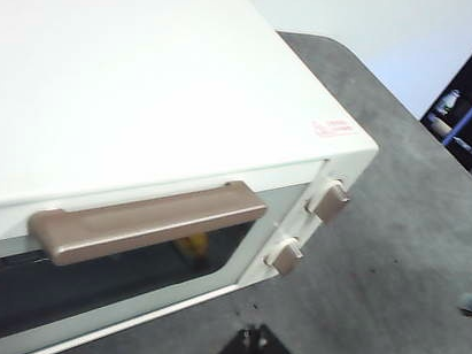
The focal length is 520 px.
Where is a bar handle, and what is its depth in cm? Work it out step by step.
Position in the image: (148, 222)
Endpoints: (144, 200), (151, 245)
Apparent size = √((151 − 144)² + (245 − 200)²) = 46 px
True size ≈ 2.5 cm
Distance = focal length × true size ÷ apparent size = 520 × 2.5 ÷ 46 = 28.3 cm
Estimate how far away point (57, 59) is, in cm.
31.0
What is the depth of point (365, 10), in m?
1.152
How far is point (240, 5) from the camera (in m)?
0.477
